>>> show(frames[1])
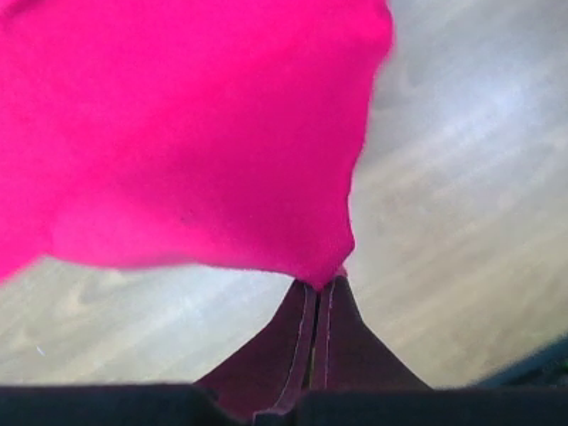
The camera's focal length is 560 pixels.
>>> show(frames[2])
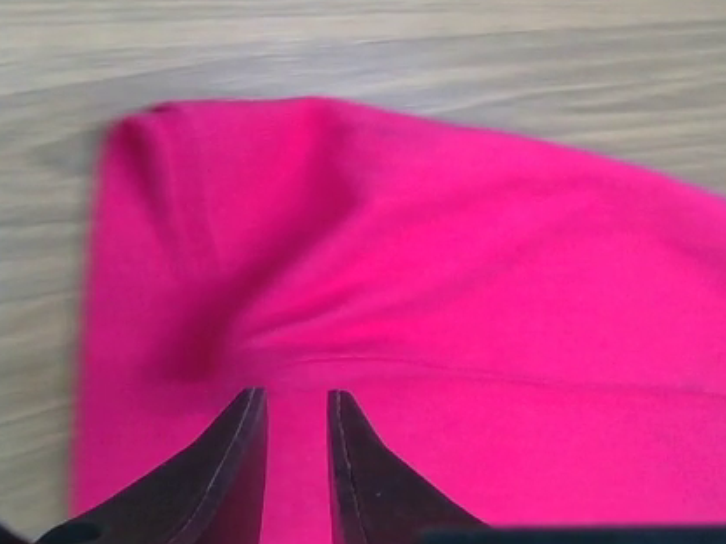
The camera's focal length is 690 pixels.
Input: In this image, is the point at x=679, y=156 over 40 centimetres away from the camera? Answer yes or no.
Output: No
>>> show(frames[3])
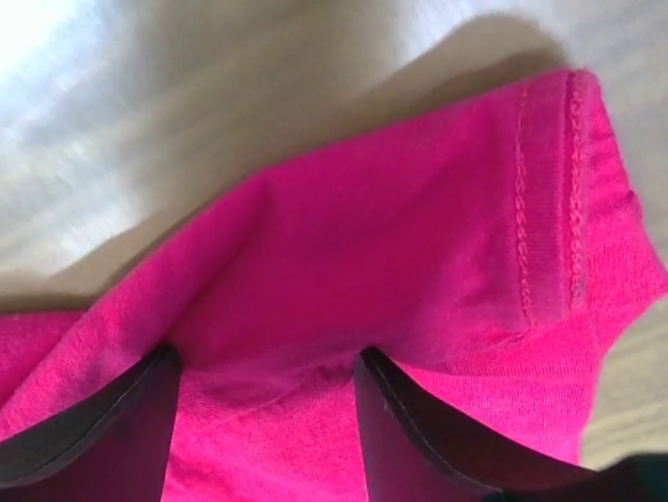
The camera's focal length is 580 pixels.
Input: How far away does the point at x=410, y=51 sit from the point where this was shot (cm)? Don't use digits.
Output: Eleven centimetres
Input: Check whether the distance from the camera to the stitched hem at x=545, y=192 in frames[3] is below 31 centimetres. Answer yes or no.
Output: Yes
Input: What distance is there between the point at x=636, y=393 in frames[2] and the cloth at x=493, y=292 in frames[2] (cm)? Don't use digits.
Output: Nine centimetres
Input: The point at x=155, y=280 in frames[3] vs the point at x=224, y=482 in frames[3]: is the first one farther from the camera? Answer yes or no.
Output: No
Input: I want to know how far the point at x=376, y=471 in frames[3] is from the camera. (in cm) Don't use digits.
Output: Eleven centimetres
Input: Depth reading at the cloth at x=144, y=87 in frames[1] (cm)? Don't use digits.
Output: Thirty-one centimetres
